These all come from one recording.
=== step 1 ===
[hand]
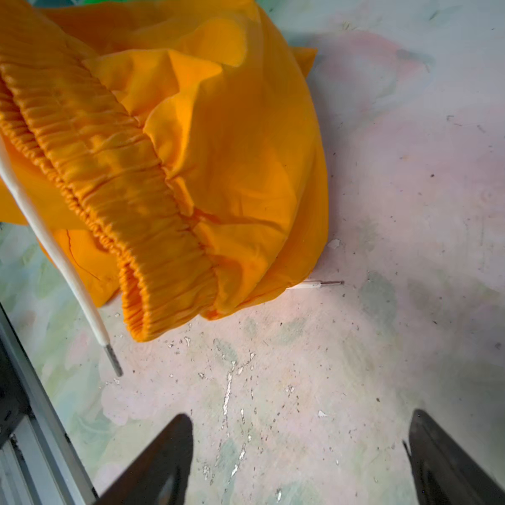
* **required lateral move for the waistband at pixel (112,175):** left
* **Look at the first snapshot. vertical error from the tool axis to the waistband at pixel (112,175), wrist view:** up 6 cm
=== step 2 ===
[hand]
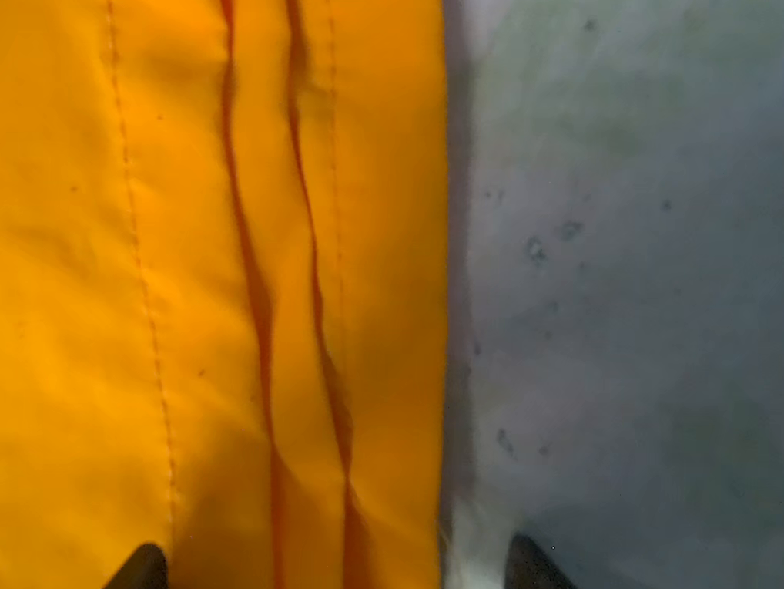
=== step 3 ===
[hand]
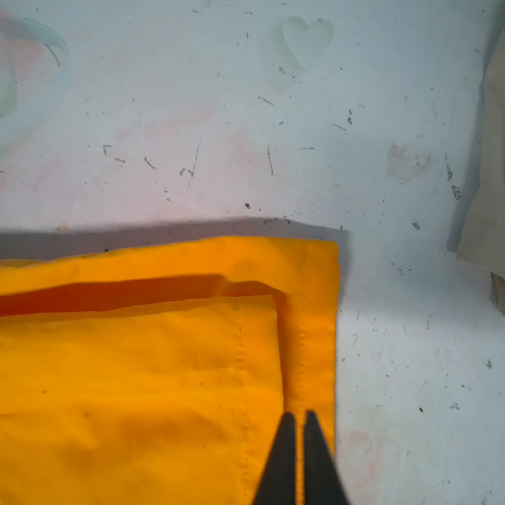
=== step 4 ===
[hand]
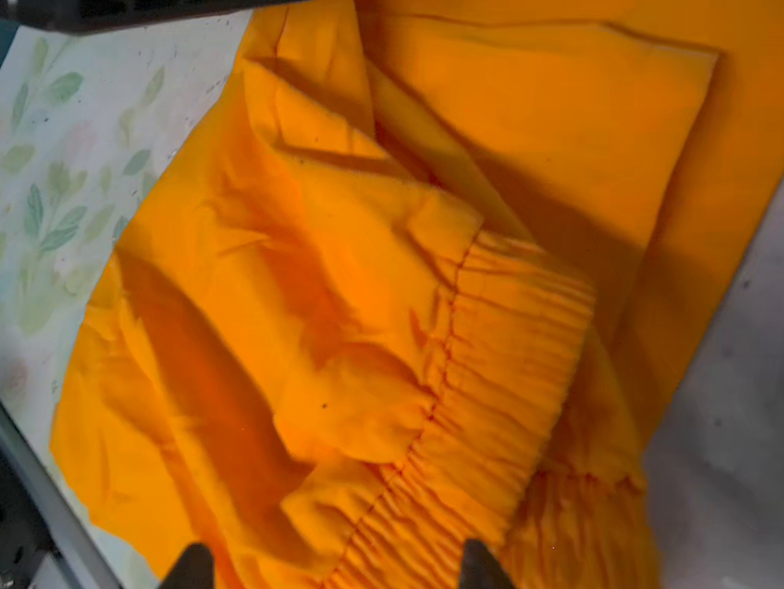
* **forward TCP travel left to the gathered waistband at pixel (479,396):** 6 cm
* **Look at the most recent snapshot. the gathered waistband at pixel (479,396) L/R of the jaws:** right
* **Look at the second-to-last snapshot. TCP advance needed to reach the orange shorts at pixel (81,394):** 5 cm
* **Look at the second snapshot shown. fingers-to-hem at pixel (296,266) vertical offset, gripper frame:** up 5 cm
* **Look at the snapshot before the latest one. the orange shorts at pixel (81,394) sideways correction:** left 11 cm
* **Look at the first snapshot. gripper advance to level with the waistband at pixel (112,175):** 6 cm
